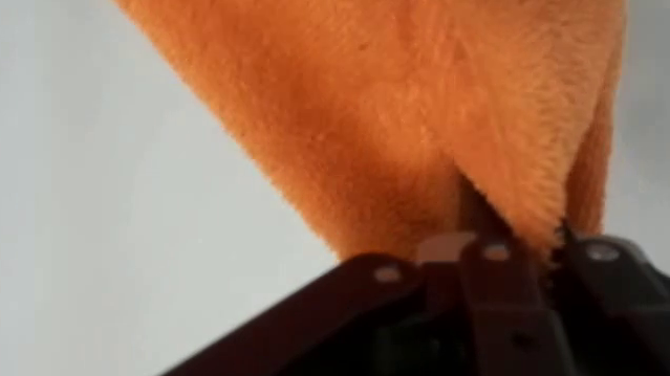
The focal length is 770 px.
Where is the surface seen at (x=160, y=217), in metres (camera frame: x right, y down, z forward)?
(-0.122, 0.020, 0.548)

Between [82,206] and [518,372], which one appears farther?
[82,206]

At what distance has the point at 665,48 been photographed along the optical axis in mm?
610

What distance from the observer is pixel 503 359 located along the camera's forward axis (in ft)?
0.309

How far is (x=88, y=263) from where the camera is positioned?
541 mm

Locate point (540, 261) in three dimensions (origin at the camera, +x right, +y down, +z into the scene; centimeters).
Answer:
(3.6, 1.3, 13.5)

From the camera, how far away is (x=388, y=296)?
4.54 inches

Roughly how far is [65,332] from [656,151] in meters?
0.445

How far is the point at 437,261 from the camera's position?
0.136 m

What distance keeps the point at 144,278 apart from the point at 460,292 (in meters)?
0.443

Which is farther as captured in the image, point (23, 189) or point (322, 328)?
point (23, 189)

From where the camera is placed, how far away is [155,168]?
0.561 meters

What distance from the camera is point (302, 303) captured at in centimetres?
11.3

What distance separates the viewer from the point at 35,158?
56.9 centimetres

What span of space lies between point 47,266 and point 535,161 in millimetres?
464

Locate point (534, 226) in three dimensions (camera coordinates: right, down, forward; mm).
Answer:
(36, 7, 140)

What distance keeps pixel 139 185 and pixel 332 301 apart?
0.465 m

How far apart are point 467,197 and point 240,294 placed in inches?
15.03

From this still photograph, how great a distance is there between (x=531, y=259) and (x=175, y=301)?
427mm

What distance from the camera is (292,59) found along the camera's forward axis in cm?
16.6
